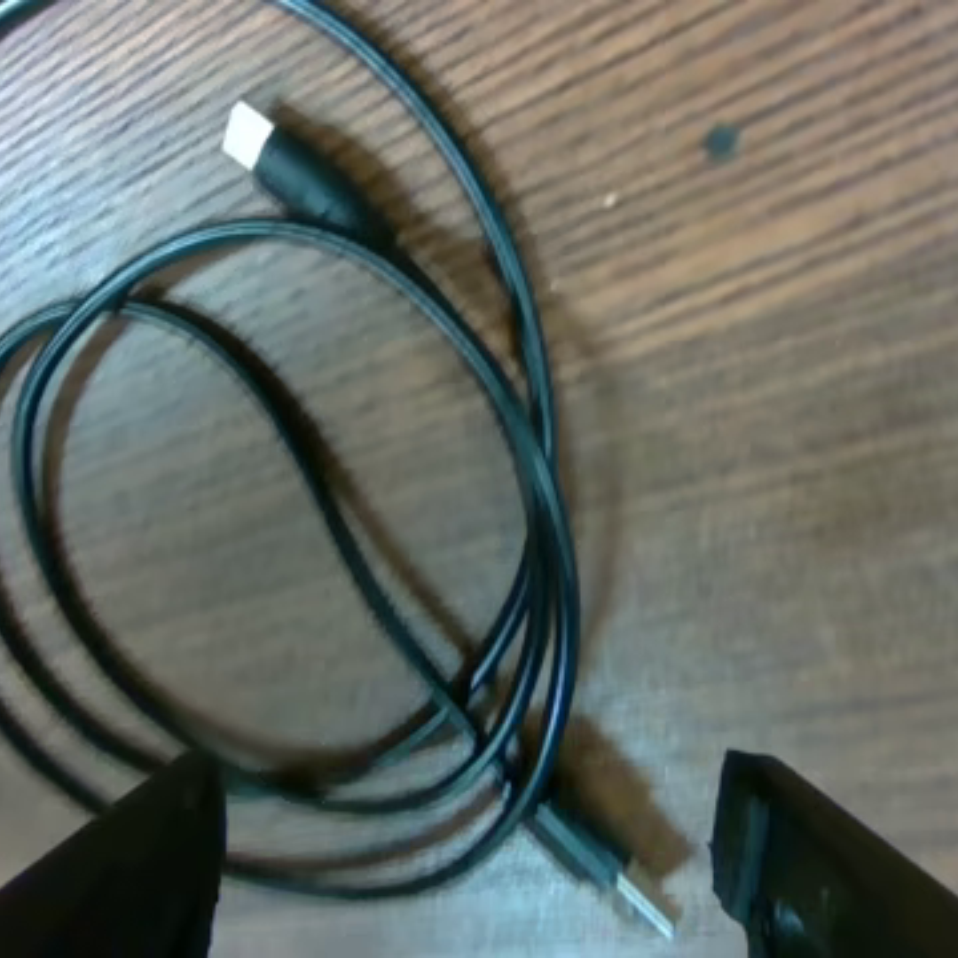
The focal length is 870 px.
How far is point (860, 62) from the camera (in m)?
0.10
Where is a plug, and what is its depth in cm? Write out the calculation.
Location: (310, 184)
Endpoints: (229, 126), (389, 246)
Size in pixels = sqrt((389 - 229)^2 + (246 - 126)^2) = 200 px
Actual size ≈ 3.0 cm
Distance = focal length * actual size / size in pixels = 870 * 3.0 / 200 = 13.1 cm
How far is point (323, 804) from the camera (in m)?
0.16
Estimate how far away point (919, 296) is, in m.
0.10
